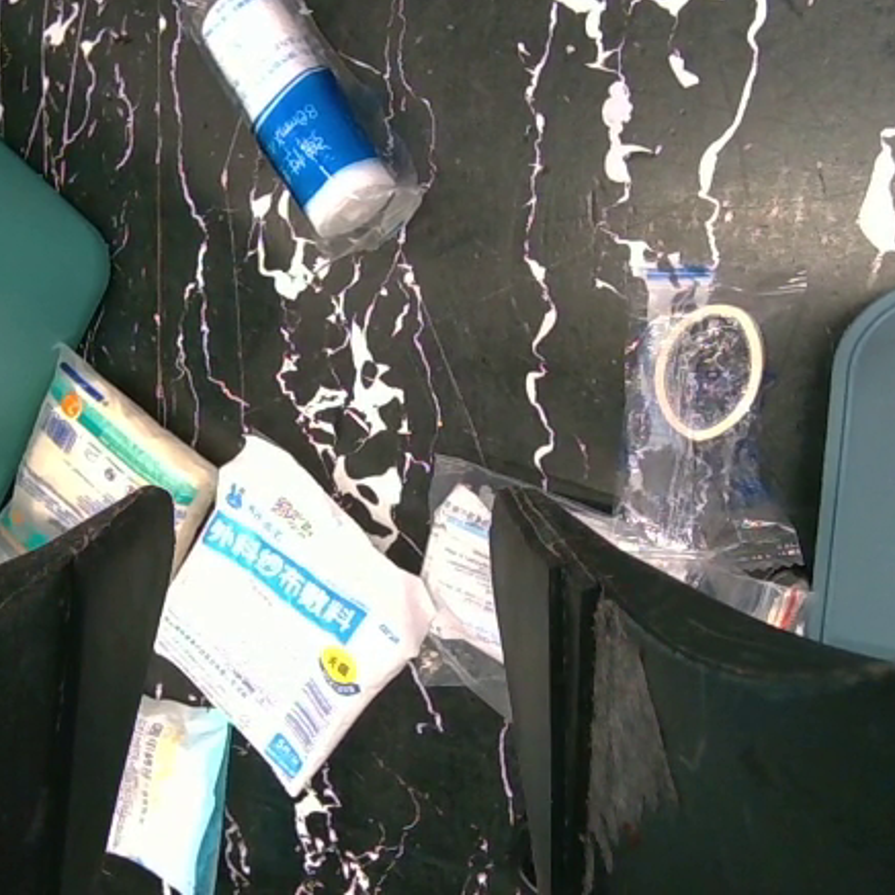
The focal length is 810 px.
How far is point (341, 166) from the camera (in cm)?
24.6
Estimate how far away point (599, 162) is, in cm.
23.8
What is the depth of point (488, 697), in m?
0.26
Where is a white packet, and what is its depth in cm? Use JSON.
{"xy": [293, 619], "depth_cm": 28.4}
